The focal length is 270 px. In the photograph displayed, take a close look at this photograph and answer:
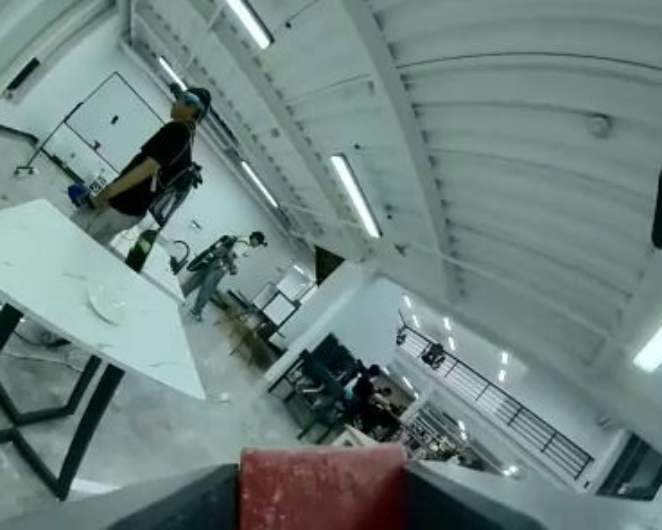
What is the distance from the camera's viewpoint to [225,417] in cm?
205.4

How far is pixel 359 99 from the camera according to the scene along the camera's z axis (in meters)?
2.575

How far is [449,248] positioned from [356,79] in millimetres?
1996

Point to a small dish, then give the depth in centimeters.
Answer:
[106,300], 61.3 centimeters

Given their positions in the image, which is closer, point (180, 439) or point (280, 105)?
point (180, 439)

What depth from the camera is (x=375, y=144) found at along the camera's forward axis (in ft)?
9.605

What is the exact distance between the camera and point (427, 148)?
2425 mm

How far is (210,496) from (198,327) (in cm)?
417.4

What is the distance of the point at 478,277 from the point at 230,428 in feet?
10.628

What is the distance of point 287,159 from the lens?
4833 millimetres

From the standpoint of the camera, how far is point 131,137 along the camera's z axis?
10.223 ft

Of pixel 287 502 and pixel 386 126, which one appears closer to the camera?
pixel 287 502

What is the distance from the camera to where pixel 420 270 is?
161.09 inches

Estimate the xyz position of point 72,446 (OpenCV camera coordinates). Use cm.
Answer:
(-84.4, 53.1, 52.6)

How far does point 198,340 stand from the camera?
3.266 metres

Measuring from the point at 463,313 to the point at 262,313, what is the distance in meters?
2.925

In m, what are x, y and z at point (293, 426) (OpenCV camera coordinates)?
(-0.496, 2.129, 3.145)

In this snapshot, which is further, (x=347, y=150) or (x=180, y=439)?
(x=347, y=150)
